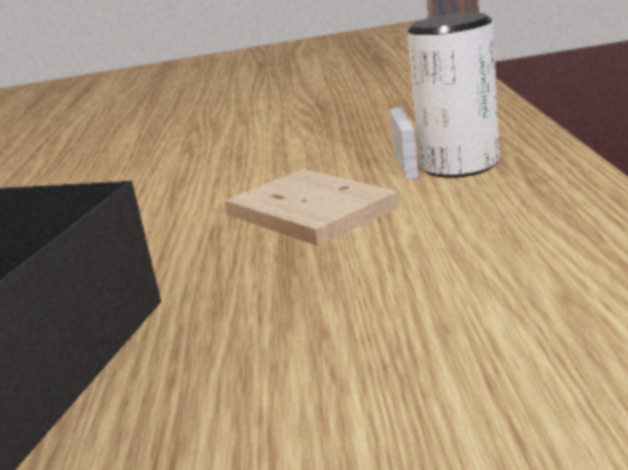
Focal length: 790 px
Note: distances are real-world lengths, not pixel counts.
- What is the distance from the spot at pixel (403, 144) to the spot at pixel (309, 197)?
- ~9.5 cm.
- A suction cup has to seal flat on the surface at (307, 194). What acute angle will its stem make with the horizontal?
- ~90°.
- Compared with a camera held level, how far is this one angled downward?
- ~23°.
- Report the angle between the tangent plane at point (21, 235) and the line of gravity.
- ~0°.
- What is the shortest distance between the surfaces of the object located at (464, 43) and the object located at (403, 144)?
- ~0.4 cm.
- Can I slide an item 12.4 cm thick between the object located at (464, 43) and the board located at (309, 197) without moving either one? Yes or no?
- No.
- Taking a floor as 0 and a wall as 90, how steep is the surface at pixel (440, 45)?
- ~90°.
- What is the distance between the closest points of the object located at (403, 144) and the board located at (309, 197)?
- ~4.8 cm.
